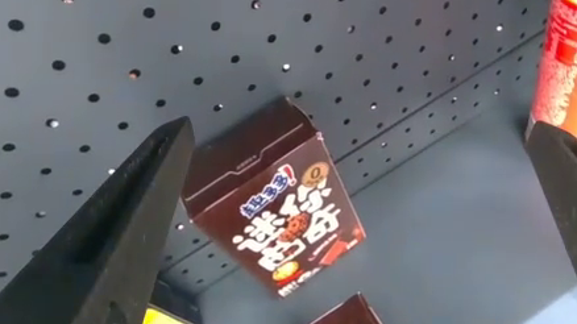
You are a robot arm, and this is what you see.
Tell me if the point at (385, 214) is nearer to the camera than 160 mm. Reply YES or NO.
NO
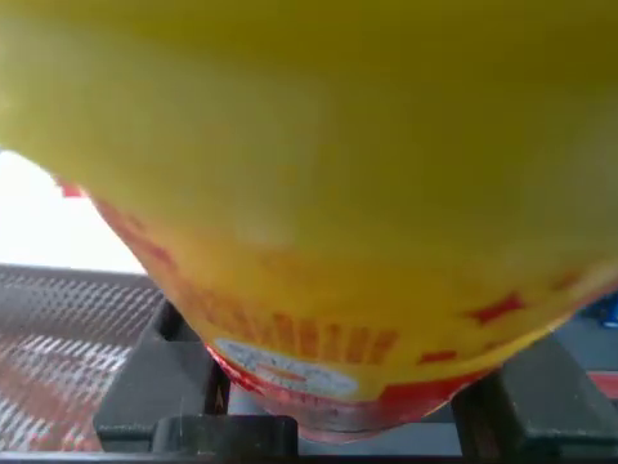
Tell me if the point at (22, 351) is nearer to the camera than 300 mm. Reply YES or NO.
NO
